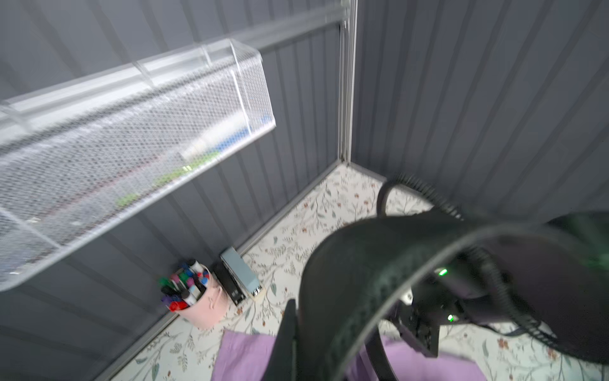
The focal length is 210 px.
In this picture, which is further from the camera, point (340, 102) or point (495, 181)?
point (340, 102)

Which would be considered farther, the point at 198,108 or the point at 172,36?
the point at 172,36

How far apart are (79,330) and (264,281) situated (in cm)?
35.7

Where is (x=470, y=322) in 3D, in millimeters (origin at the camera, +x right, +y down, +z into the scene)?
(176, 132, 226)

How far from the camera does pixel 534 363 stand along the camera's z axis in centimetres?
39.7

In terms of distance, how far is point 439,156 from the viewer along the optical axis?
25.27 inches

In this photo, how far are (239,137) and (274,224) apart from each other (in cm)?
36.5

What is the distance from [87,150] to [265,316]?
0.44 m

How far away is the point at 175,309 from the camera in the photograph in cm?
39.8

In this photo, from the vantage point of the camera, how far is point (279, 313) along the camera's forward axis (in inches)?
19.65

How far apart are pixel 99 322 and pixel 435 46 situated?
3.017ft

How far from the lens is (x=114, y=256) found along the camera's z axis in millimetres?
401

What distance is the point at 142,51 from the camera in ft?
1.03

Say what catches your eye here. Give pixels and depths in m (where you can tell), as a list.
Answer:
- black belt (345, 280)
- grey-blue box (238, 274): 0.511 m

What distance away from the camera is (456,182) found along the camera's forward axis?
650 mm

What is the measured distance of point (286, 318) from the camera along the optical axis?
0.08 meters

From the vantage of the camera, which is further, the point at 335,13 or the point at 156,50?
the point at 335,13

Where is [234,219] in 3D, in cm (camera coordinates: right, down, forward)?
(-19.4, 7.5, 59.4)
